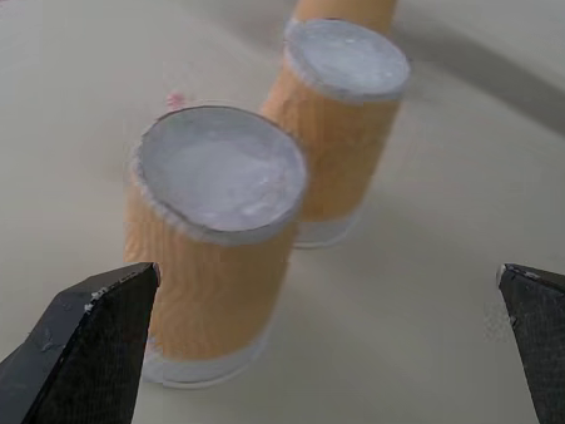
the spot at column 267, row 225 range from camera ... 14.2 centimetres
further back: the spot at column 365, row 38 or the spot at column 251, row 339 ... the spot at column 365, row 38
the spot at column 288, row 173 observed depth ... 15.6 centimetres
